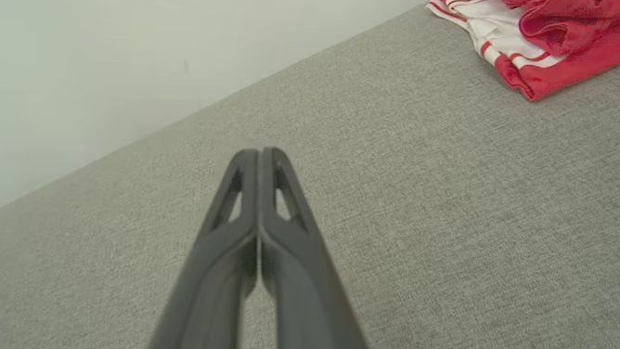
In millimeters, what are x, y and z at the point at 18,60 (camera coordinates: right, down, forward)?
(-406, -158, 589)

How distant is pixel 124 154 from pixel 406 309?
35.7 cm

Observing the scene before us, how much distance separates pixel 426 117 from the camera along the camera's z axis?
29.5 centimetres

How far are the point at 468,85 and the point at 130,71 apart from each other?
0.487 metres

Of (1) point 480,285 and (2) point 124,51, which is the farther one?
(2) point 124,51

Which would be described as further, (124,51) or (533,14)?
(124,51)

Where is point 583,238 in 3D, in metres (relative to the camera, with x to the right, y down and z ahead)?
(0.115, 0.027, 0.201)

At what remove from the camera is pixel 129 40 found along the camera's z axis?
59.7cm

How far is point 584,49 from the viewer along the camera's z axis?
0.271 m

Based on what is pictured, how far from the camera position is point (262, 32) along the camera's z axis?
2.024ft

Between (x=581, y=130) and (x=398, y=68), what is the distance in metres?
0.149

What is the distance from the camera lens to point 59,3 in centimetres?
55.7

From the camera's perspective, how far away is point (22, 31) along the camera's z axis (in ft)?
1.869

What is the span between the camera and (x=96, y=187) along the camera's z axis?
0.418 metres

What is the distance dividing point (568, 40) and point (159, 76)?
0.522 meters

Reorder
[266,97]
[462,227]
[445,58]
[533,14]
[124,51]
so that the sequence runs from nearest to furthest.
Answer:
[462,227]
[533,14]
[445,58]
[266,97]
[124,51]

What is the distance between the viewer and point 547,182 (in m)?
0.227

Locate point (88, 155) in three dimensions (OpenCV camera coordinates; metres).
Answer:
(-0.348, -0.030, 0.684)

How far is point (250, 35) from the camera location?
2.021 feet

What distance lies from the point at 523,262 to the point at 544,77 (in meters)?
0.121

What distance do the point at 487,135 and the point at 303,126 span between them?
0.134 m

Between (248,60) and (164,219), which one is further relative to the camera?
(248,60)

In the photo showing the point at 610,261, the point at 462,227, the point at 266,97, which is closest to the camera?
the point at 610,261
